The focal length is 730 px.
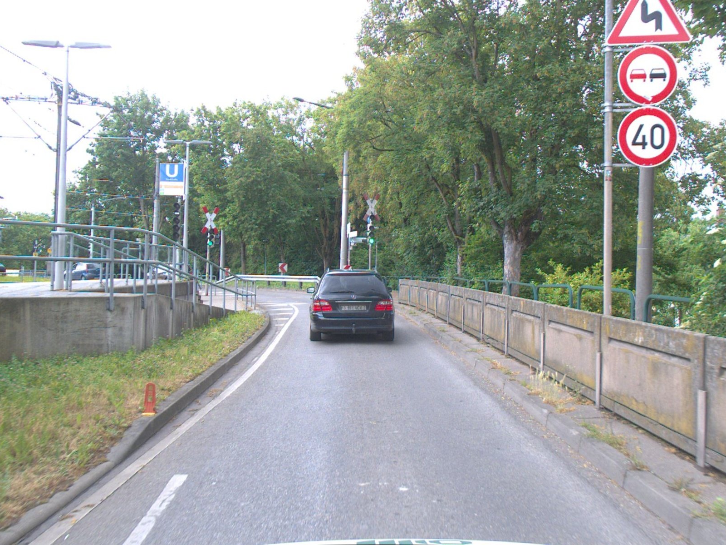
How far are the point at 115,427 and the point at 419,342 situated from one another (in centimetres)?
916

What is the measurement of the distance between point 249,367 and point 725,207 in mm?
6828

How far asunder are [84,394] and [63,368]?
4.10 ft

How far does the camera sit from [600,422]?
6533 millimetres

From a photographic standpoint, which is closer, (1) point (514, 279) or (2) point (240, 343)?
(2) point (240, 343)

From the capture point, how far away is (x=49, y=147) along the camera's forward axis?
26538mm

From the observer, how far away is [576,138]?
22218mm

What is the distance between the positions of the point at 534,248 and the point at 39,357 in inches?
850

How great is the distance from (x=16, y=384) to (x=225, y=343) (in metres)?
5.27

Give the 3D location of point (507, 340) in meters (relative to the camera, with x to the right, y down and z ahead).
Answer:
(2.31, 1.04, 11.68)

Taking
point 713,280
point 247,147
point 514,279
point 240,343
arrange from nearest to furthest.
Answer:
point 713,280 → point 240,343 → point 514,279 → point 247,147

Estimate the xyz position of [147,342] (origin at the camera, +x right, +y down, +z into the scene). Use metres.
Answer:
(-3.23, 1.00, 11.04)

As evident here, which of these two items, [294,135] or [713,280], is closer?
[713,280]

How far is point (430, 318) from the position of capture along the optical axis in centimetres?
1976

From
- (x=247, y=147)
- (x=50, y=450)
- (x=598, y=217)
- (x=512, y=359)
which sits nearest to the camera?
(x=50, y=450)

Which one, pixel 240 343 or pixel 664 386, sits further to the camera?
pixel 240 343

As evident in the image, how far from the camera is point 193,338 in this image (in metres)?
12.0

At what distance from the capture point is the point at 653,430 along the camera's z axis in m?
6.19

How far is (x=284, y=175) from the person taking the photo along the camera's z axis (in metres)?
48.2

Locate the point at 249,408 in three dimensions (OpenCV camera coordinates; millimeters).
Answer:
(-1212, 1392, 7887)

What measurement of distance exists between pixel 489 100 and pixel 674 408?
15.4m

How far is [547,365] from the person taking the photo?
9.34 m

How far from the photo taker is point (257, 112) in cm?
5232
